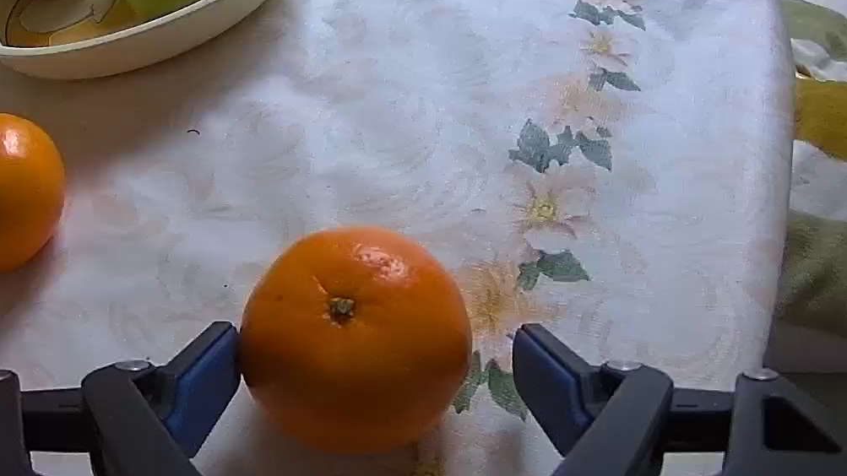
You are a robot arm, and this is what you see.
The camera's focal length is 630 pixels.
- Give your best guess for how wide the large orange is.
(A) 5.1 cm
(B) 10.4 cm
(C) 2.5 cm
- A
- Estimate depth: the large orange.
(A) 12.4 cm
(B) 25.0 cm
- A
